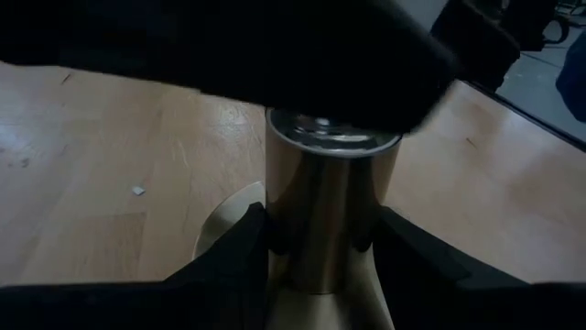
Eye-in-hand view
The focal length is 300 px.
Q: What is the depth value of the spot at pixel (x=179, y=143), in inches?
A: Around 7.5 in.
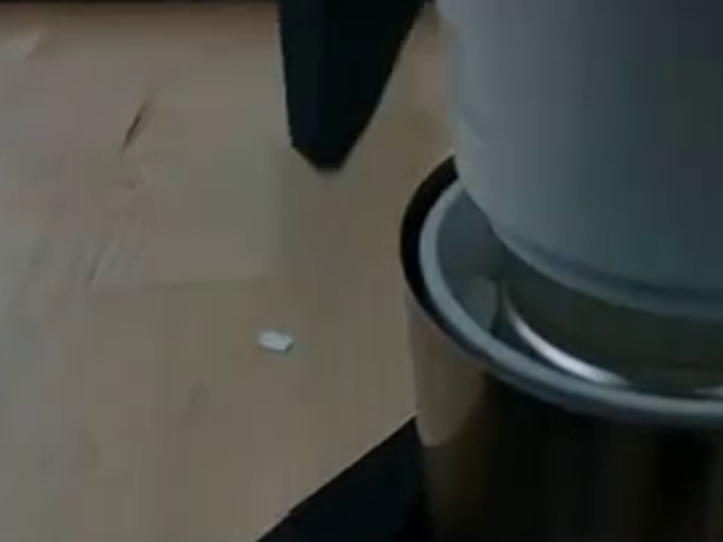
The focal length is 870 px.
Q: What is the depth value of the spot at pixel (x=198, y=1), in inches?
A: Around 13.5 in.
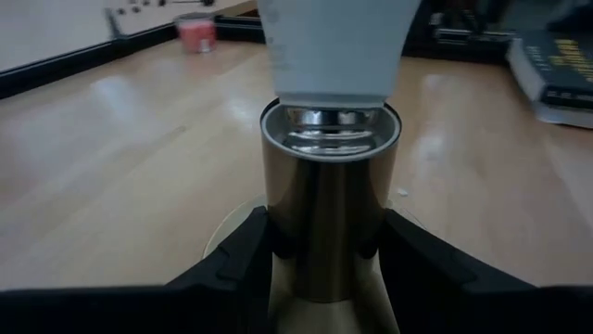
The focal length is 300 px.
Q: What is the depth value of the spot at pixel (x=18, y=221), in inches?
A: Around 6.3 in.
